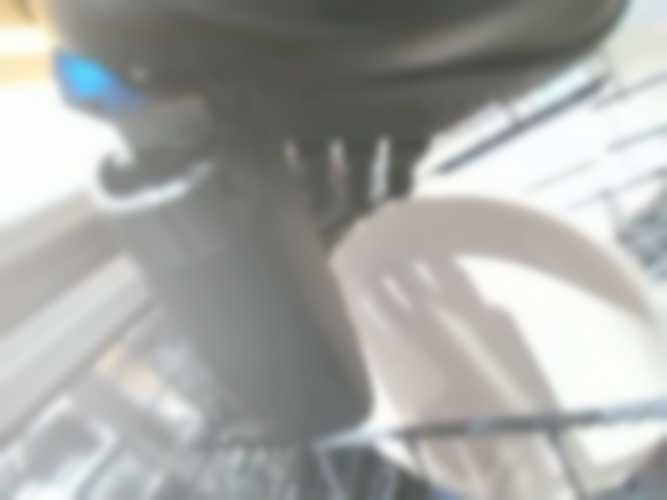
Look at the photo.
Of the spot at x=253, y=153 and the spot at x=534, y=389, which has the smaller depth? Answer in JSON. {"estimate": "spot at x=253, y=153"}
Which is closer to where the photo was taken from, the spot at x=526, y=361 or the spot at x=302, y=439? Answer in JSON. {"estimate": "spot at x=302, y=439"}
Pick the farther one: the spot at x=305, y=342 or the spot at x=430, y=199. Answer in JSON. {"estimate": "spot at x=430, y=199"}
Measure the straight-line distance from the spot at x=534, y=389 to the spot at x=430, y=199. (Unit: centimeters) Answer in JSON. {"estimate_cm": 12.1}
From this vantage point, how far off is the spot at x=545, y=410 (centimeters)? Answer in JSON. {"estimate_cm": 17.0}
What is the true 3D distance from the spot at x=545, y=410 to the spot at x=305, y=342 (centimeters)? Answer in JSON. {"estimate_cm": 16.8}
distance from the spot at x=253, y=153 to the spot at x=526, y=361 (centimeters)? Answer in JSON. {"estimate_cm": 19.3}
